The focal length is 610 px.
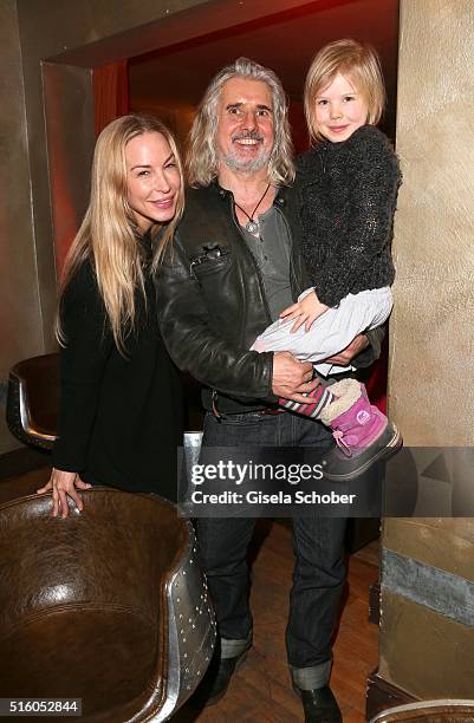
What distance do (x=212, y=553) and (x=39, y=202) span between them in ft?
8.62

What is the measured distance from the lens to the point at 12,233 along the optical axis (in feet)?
12.4

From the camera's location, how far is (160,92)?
7594mm

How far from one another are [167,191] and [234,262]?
0.95 feet

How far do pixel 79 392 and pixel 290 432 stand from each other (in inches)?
25.4

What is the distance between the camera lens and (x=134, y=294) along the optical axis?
5.79ft

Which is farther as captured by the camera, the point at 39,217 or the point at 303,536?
the point at 39,217

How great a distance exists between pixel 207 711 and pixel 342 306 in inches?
58.4

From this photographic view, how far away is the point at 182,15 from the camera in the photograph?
8.77 feet

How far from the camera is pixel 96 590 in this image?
1.58 meters

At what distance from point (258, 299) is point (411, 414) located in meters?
0.55

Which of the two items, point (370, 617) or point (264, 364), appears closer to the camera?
point (264, 364)

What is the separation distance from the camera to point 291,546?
10.3ft

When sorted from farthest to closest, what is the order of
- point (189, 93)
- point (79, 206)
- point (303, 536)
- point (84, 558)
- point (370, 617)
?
point (189, 93)
point (79, 206)
point (370, 617)
point (303, 536)
point (84, 558)

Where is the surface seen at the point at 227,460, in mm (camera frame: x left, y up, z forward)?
(30, -315, 1952)

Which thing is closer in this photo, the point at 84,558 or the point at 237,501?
the point at 84,558

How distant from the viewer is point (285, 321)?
1681mm

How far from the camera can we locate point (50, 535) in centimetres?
157

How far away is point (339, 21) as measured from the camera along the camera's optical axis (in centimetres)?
481

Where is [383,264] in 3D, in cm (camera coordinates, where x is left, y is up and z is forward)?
(-39, 26, 164)

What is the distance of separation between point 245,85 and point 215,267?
0.56 meters

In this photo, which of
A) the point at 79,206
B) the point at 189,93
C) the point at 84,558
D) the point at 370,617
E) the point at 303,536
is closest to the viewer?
the point at 84,558

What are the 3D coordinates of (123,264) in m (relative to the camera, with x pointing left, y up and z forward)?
(0.32, 0.28, 1.73)
